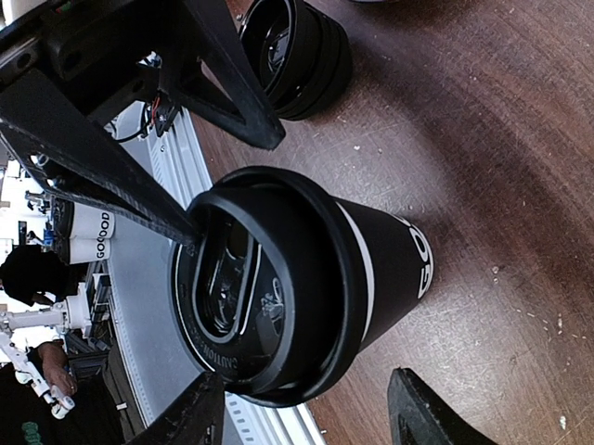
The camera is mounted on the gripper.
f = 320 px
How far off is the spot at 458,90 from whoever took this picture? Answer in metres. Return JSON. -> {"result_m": 0.163}
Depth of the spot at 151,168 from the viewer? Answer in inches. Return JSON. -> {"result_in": 18.4}
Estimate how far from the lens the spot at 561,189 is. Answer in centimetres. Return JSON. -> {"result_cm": 12.5}
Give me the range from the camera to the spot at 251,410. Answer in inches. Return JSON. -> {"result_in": 11.1}
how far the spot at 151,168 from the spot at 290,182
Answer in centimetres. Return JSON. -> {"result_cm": 44.7}
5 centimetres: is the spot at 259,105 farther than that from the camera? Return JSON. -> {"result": true}
